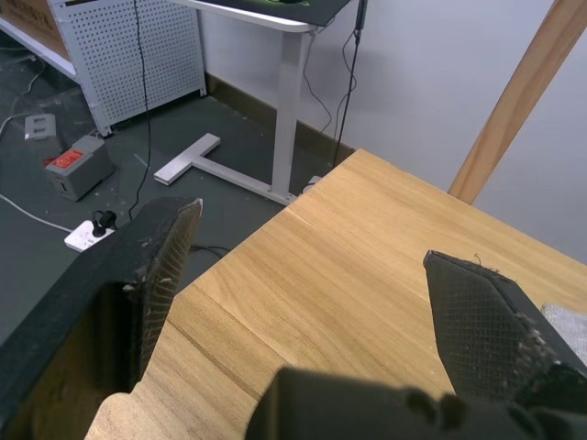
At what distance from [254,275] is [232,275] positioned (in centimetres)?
1.7

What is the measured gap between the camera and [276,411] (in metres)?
0.052

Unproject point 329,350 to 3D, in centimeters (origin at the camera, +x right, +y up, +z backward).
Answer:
(2.0, -7.4, -20.3)

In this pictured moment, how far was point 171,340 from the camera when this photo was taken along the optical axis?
0.735ft

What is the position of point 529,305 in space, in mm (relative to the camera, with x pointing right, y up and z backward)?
(48, -17, -71)

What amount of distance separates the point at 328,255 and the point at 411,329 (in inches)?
2.98

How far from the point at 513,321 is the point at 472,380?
0.058 ft

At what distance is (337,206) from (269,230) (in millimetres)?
59

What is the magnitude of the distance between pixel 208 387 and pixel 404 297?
0.126 m

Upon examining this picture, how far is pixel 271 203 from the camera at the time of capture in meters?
1.318

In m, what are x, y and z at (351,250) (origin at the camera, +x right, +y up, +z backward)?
(0.041, -0.021, -0.255)

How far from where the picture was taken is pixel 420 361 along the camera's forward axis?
0.636 feet

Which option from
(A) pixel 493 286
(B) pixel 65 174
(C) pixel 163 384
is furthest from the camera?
(B) pixel 65 174

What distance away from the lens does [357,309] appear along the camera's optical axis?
0.722ft

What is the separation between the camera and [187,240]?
8.8cm

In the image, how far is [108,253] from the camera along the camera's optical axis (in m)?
0.066

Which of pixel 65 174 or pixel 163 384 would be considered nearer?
pixel 163 384

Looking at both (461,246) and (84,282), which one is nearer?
(84,282)

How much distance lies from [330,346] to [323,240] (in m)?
0.084

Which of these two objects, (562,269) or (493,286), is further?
(562,269)

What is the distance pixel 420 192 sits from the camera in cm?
28.8

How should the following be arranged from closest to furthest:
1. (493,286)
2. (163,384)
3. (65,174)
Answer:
1. (493,286)
2. (163,384)
3. (65,174)

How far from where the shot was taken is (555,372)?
2.39 inches
